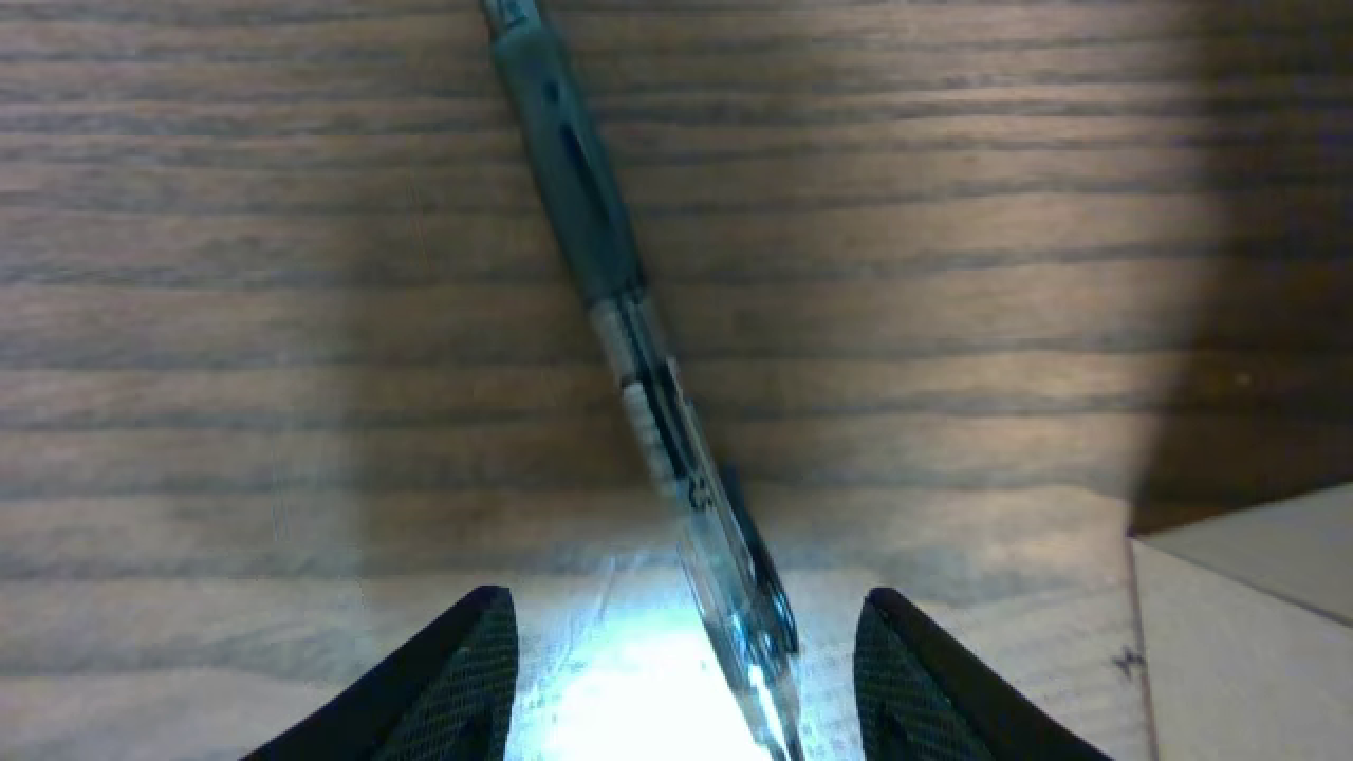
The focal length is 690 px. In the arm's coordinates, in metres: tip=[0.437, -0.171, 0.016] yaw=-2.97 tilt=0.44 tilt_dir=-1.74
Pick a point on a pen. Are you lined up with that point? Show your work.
Pen: pixel (726, 559)
Going straight down, the gripper lands at: (655, 571)
Offset right in the image ≈ 0.012 m
Offset up in the image ≈ 0.003 m
Image right, in the arm's axes = (cos(yaw), sin(yaw)) = (cos(-2.97), sin(-2.97)) = (-0.985, -0.171)
Image up, in the arm's axes = (-sin(yaw), cos(yaw)) = (0.171, -0.985)
Move = offset right × image right + offset up × image up = 0.012 × (-0.985, -0.171) + 0.003 × (0.171, -0.985) = (-0.011, -0.005) m
New position = tip + move = (0.437, -0.171) + (-0.011, -0.005) = (0.426, -0.176) m
Distance to move = √((-0.011)² + (-0.005)²) = 0.012 m
Lined up (within 0.02 m)? 0.012 < 0.02, so yes
